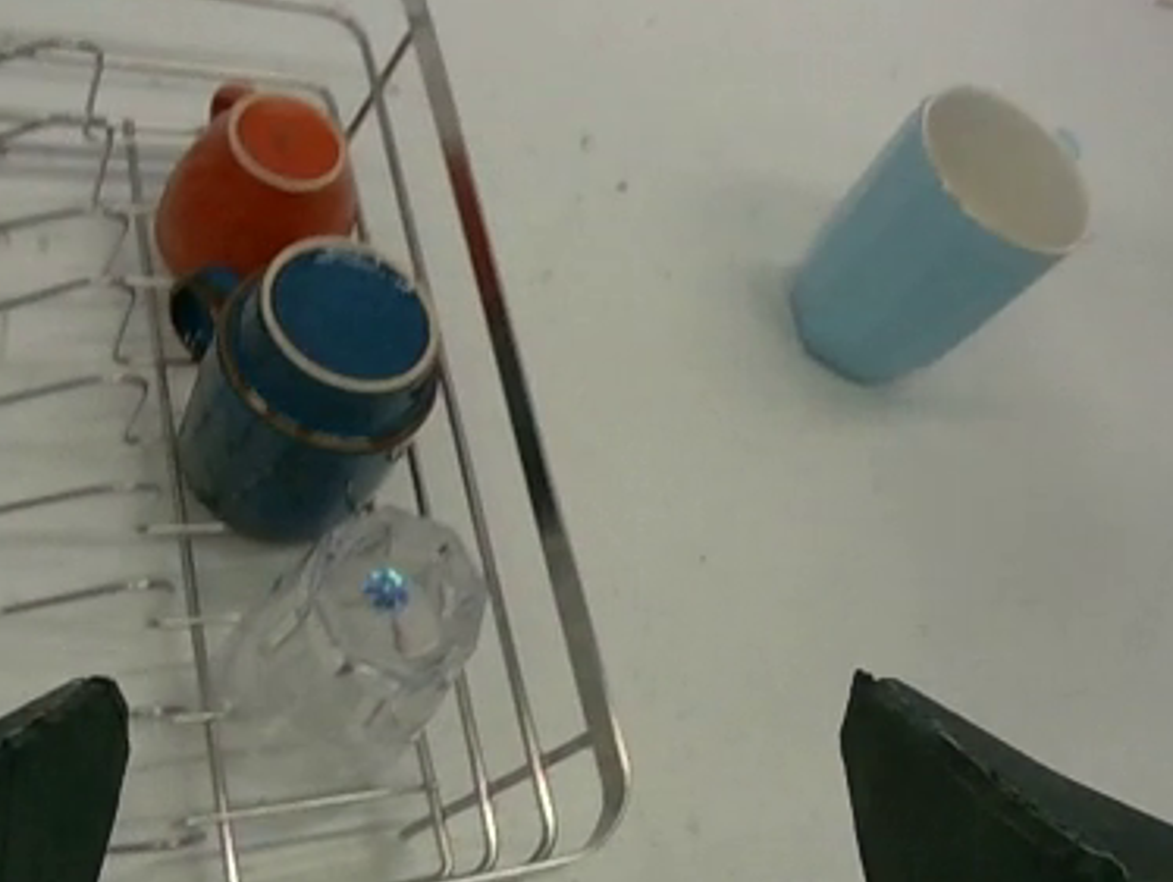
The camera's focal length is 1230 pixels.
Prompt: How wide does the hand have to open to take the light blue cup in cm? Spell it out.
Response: Eight centimetres

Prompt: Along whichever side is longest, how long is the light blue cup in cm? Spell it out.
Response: Thirteen centimetres

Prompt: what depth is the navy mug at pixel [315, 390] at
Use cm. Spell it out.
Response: Thirty-two centimetres

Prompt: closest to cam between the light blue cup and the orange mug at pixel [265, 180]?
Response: The orange mug

